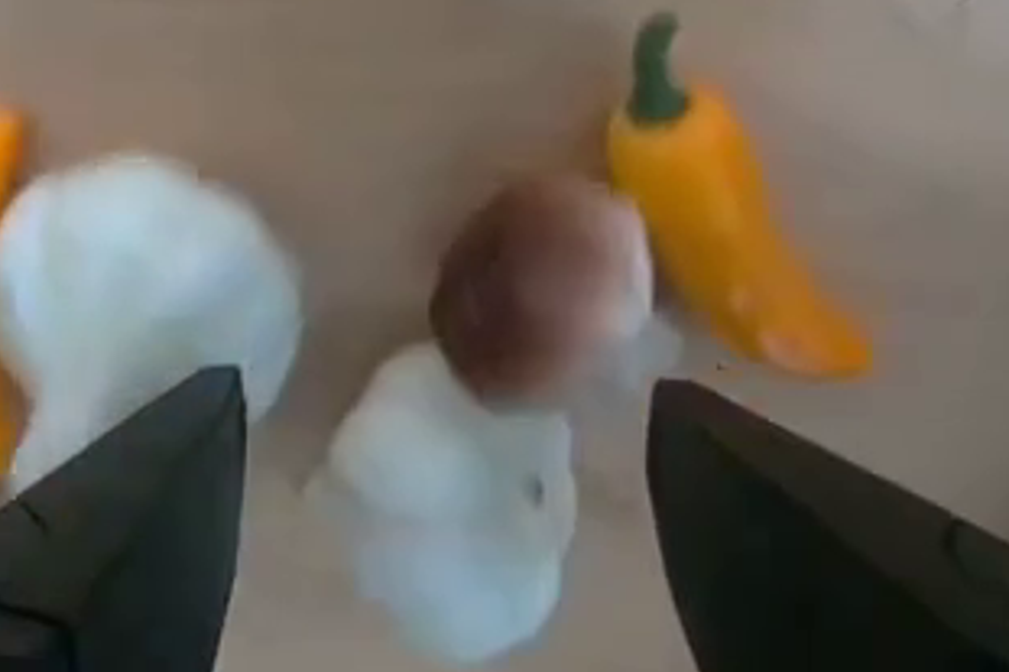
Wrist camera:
I need the width of the brown-capped mushroom at column 543, row 277. I need it in inches. 1.0 inches.
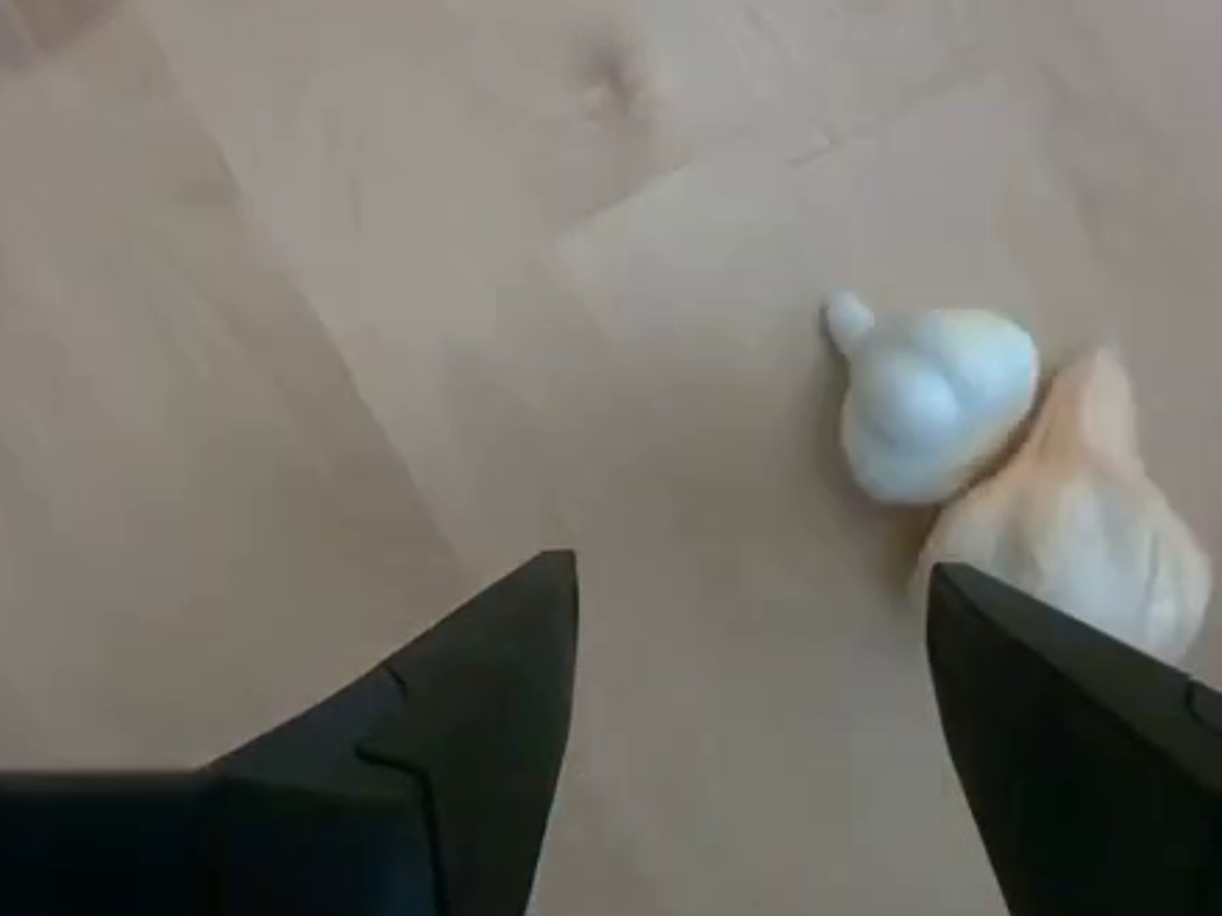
I need the width of the white garlic bulb at column 931, row 399. I need it in inches. 1.2 inches.
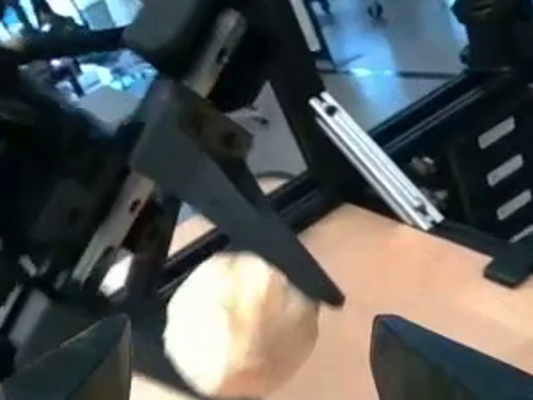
I need the width of the bulb at column 239, row 330. I need it in inches. 1.7 inches.
